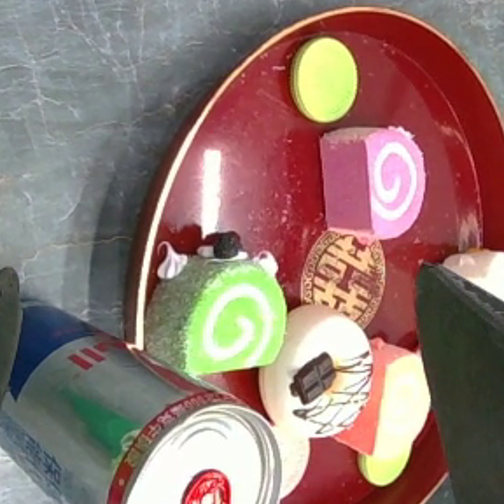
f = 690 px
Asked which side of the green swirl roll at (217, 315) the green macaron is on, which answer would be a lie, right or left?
left
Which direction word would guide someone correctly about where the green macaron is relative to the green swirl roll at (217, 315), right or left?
right
